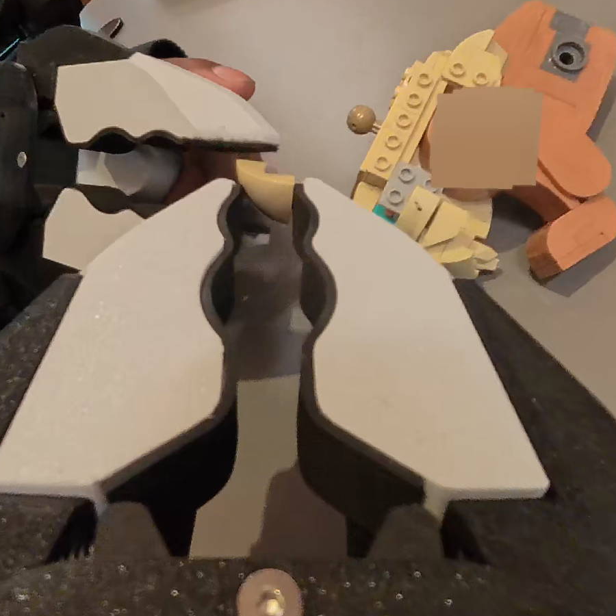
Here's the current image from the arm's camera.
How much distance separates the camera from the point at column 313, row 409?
7.6 centimetres.
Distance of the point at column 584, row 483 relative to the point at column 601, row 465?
0.4 centimetres.
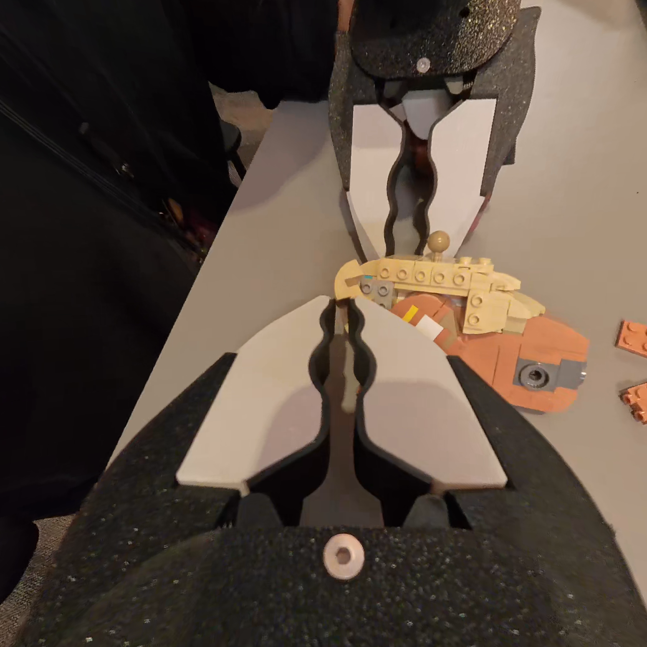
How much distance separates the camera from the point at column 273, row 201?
26.1 centimetres.
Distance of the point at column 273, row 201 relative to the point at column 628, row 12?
34.3 centimetres.
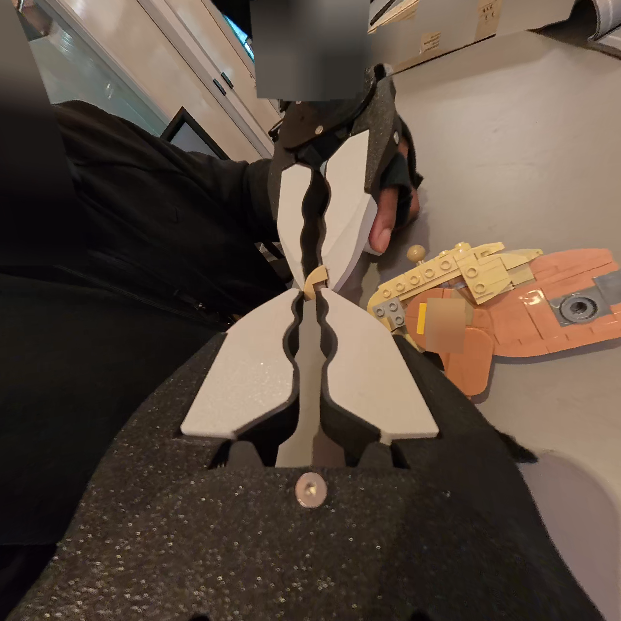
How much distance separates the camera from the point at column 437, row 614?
3.7 centimetres.
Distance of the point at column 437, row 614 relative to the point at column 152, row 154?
45.1 centimetres.
